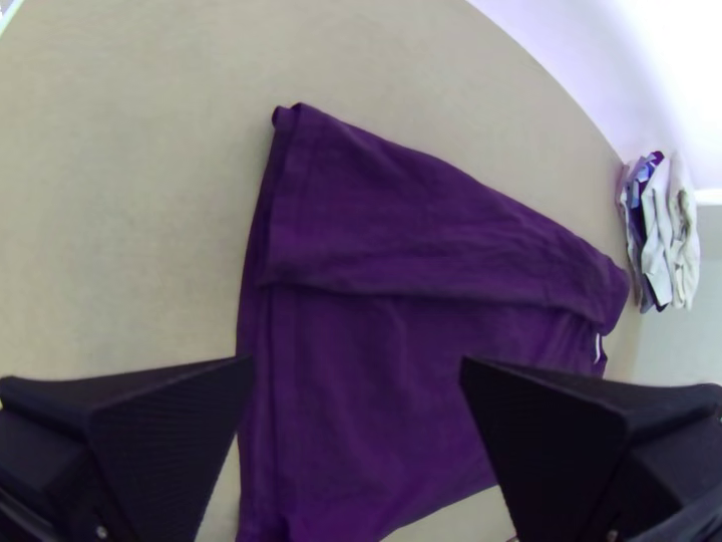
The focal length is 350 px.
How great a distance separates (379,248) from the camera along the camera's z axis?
254 mm

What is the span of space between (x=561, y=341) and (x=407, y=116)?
334mm

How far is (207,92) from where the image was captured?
201 mm

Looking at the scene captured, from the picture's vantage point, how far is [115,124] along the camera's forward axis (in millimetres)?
171

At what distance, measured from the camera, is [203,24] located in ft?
0.63

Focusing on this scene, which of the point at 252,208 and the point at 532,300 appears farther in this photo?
the point at 532,300

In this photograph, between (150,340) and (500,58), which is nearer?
(150,340)

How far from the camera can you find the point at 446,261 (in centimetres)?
29.0

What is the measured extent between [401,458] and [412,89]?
13.11 inches

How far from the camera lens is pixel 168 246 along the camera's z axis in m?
0.20

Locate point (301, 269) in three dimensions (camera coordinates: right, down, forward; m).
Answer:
(-0.040, -0.001, 0.229)

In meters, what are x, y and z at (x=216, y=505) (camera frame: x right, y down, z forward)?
(-0.111, 0.179, 0.204)

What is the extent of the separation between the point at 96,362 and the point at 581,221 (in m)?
0.60

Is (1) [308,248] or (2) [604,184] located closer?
(1) [308,248]

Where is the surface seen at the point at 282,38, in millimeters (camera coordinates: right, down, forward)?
(-62, -185, 225)

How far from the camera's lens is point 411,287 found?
0.868 ft

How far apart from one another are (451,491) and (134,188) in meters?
0.38

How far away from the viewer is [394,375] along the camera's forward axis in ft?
0.88

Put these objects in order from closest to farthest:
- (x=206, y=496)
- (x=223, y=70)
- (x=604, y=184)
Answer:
(x=206, y=496)
(x=223, y=70)
(x=604, y=184)

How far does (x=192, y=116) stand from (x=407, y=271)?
0.639 ft

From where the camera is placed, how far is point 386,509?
9.99 inches

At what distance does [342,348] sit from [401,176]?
0.14m

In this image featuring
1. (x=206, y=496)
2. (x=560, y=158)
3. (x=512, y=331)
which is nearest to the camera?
(x=206, y=496)
